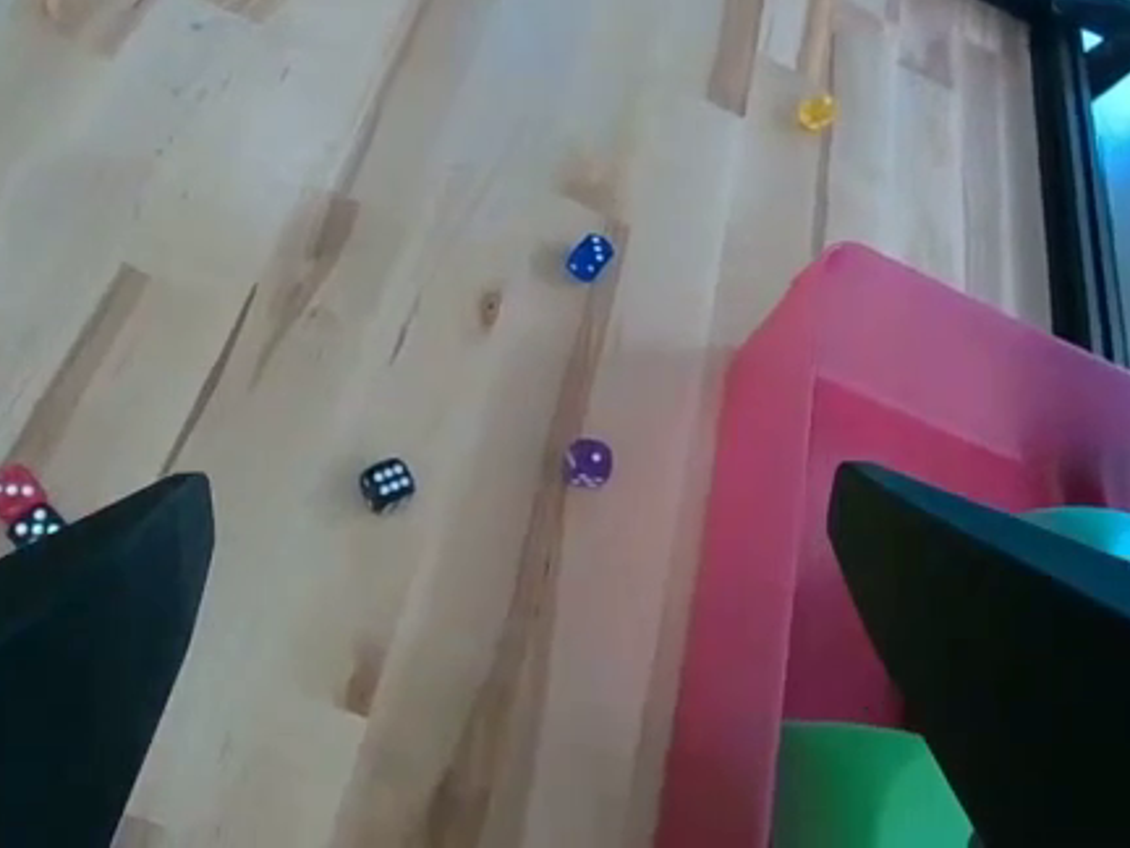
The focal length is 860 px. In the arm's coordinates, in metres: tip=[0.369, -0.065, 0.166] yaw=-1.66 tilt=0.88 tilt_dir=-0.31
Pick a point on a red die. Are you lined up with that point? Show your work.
Red die: pixel (14, 493)
Going straight down, the gripper lands at: (341, 700)
Gap right in the image ~ -0.101 m
Gap up in the image ~ 0.051 m
Image right, in the arm's axes = (cos(yaw), sin(yaw)) = (cos(-1.66), sin(-1.66)) = (-0.089, -0.996)
Image up, in the arm's axes = (-sin(yaw), cos(yaw)) = (0.996, -0.089)
Move = gap right * image right + gap up * image up = -0.101 * (-0.089, -0.996) + 0.051 * (0.996, -0.089) = (0.060, 0.096) m
Goal = tip + move = (0.369, -0.065) + (0.060, 0.096) = (0.429, 0.031) m
Length of the move = sqrt(0.060**2 + 0.096**2) = 0.113 m
Lined up (within 0.02 m)? 0.113 >= 0.02, so no
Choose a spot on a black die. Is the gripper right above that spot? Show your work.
Black die: pixel (388, 480)
Going straight down, the gripper lands at: (341, 700)
Gap right in the image ~ 0.008 m
Gap up in the image ~ 0.066 m
Image right, in the arm's axes = (cos(yaw), sin(yaw)) = (cos(-1.66), sin(-1.66)) = (-0.089, -0.996)
Image up, in the arm's axes = (-sin(yaw), cos(yaw)) = (0.996, -0.089)
Move = gap right * image right + gap up * image up = 0.008 * (-0.089, -0.996) + 0.066 * (0.996, -0.089) = (0.065, -0.014) m
Goal = tip + move = (0.369, -0.065) + (0.065, -0.014) = (0.434, -0.079) m
Length of the move = sqrt(0.065**2 + (-0.014)**2) = 0.066 m
Lined up (within 0.02 m)? 0.066 >= 0.02, so no
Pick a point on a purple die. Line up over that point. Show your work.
Purple die: pixel (589, 454)
Going straight down, the gripper lands at: (341, 700)
Gap right in the image ~ 0.080 m
Gap up in the image ~ 0.084 m
Image right, in the arm's axes = (cos(yaw), sin(yaw)) = (cos(-1.66), sin(-1.66)) = (-0.089, -0.996)
Image up, in the arm's axes = (-sin(yaw), cos(yaw)) = (0.996, -0.089)
Move = gap right * image right + gap up * image up = 0.080 * (-0.089, -0.996) + 0.084 * (0.996, -0.089) = (0.077, -0.087) m
Goal = tip + move = (0.369, -0.065) + (0.077, -0.087) = (0.446, -0.152) m
Length of the move = sqrt(0.077**2 + (-0.087)**2) = 0.116 m
Lined up already (within 0.02 m)? 0.116 >= 0.02, so no
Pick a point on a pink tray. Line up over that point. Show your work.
Pink tray: pixel (888, 375)
Going straight down, the gripper lands at: (341, 700)
Gap right in the image ~ 0.216 m
Gap up in the image ~ 0.135 m
Image right, in the arm's axes = (cos(yaw), sin(yaw)) = (cos(-1.66), sin(-1.66)) = (-0.089, -0.996)
Image up, in the arm's axes = (-sin(yaw), cos(yaw)) = (0.996, -0.089)
Move = gap right * image right + gap up * image up = 0.216 * (-0.089, -0.996) + 0.135 * (0.996, -0.089) = (0.115, -0.227) m
Goal = tip + move = (0.369, -0.065) + (0.115, -0.227) = (0.484, -0.292) m
Length of the move = sqrt(0.115**2 + (-0.227)**2) = 0.254 m
Lined up already (within 0.02 m)? 0.254 >= 0.02, so no
